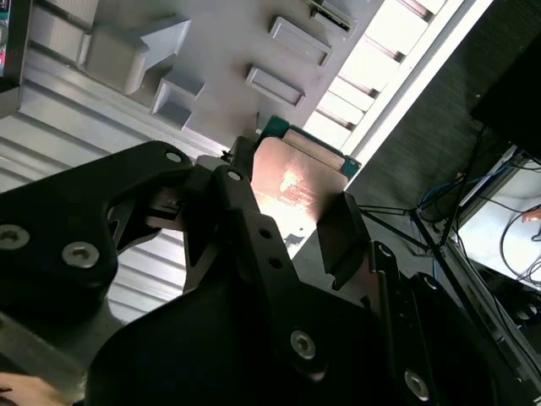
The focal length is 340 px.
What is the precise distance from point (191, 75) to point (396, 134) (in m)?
1.07

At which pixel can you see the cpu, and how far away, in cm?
(296, 179), 14.4 cm

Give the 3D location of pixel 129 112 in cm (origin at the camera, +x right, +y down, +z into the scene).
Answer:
(-14.6, -9.3, 35.0)

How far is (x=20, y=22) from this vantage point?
0.946ft

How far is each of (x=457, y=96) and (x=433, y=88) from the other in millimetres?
96

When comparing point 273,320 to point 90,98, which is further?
point 90,98

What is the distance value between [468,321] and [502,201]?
138.8 cm

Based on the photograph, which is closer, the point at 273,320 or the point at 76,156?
the point at 273,320

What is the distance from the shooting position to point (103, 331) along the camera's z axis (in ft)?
0.20

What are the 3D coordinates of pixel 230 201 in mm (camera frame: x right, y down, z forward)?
(-11, 0, 95)

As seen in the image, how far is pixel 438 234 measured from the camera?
1439mm

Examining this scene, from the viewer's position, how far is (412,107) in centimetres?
118.0

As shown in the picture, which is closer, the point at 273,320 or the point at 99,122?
the point at 273,320

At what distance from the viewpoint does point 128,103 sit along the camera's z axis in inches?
13.56

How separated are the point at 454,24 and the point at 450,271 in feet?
2.86

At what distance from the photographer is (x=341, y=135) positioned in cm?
36.1

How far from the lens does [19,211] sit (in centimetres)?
6.4

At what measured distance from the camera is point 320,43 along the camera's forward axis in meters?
0.29
